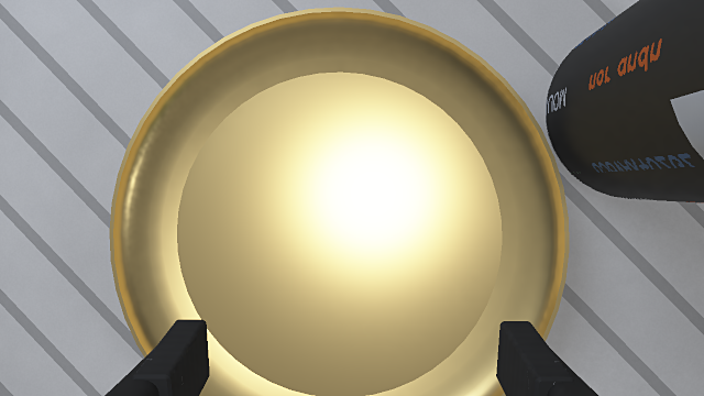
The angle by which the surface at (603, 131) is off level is 90°.
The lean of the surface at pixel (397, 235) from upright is 90°.
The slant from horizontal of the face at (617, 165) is 90°.
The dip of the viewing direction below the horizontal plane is 86°.
